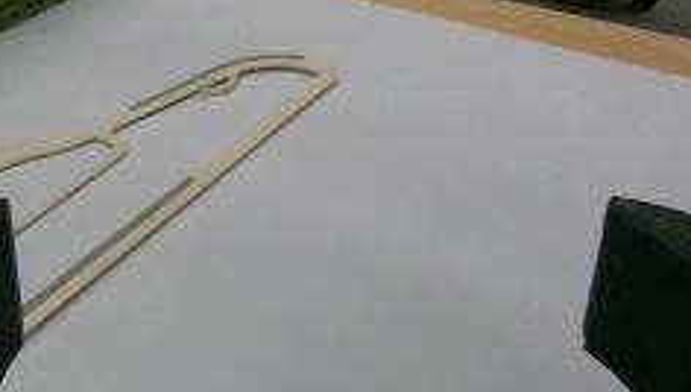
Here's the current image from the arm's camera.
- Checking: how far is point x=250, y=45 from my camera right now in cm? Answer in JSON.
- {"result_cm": 43.7}
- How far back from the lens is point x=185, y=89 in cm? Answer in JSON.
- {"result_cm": 38.8}
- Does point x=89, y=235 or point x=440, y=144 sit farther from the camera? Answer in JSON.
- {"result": "point x=440, y=144"}
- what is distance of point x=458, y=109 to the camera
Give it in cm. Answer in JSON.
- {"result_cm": 38.5}
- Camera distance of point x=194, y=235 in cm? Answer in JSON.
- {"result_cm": 29.9}
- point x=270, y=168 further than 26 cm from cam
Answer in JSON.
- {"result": true}
